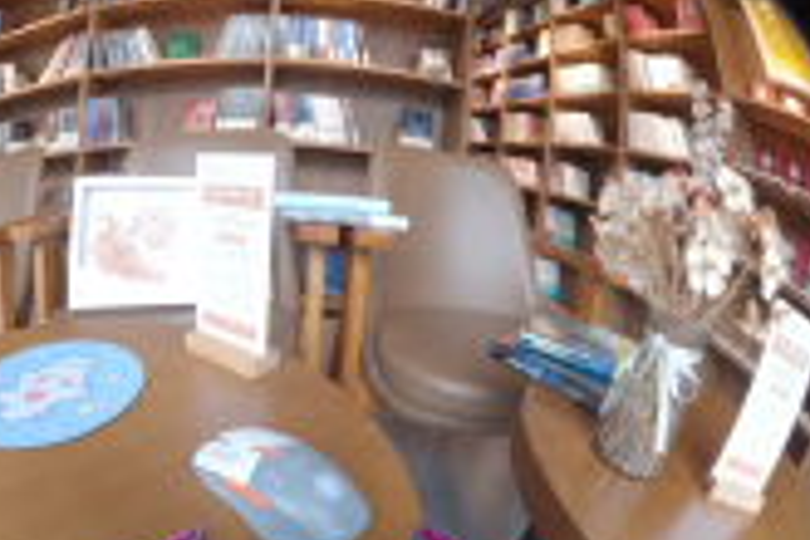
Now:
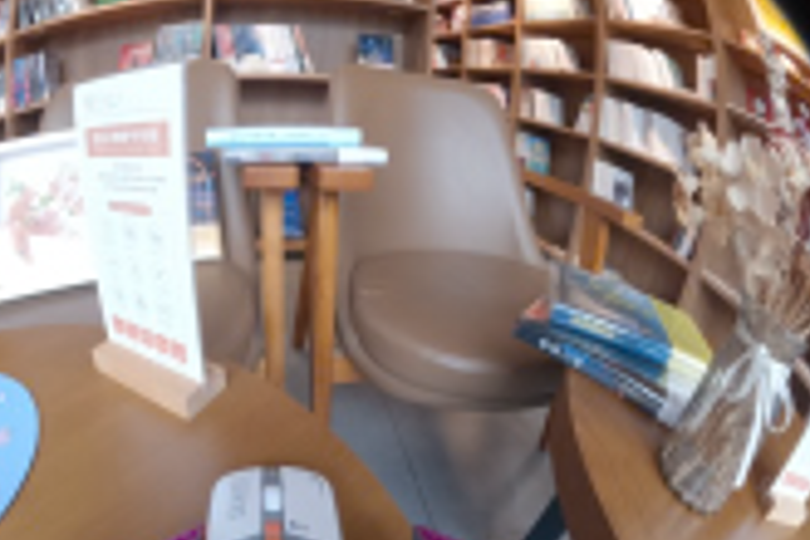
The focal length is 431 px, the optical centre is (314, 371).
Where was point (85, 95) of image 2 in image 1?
[206, 161]
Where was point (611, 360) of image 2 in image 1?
[563, 374]
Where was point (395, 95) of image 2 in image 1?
[423, 171]
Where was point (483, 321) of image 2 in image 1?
[481, 361]
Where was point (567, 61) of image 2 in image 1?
[593, 134]
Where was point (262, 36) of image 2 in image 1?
[315, 106]
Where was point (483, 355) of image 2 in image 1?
[478, 384]
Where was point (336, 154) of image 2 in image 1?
[369, 220]
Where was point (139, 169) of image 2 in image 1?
[241, 215]
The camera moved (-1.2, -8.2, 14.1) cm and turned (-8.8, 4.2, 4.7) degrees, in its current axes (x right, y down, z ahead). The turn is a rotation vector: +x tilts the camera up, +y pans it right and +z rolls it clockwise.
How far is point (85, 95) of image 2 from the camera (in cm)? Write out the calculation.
Match in image 1: (206, 161)
Lens distortion: too large to triangulate
Depth ≈ 19.6 cm
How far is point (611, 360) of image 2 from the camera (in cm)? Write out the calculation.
Match in image 1: (563, 374)
Lens distortion: too large to triangulate
Depth ≈ 32.7 cm
